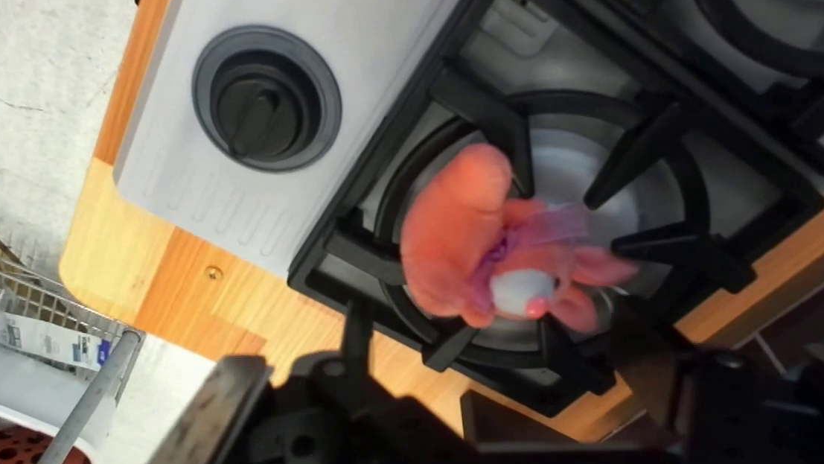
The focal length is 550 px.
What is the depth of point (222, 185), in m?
0.193
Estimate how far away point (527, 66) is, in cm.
15.8
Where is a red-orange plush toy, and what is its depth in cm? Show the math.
Position in the image: (499, 260)
Opposite edges: (467, 322), (546, 204)
Span in pixels = √((546 - 467)² + (322 - 204)²) = 142 px
True span ≈ 4.4 cm
Depth = focal length · true span / span in pixels = 550 · 4.4 / 142 = 17.0 cm
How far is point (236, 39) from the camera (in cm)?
16.3
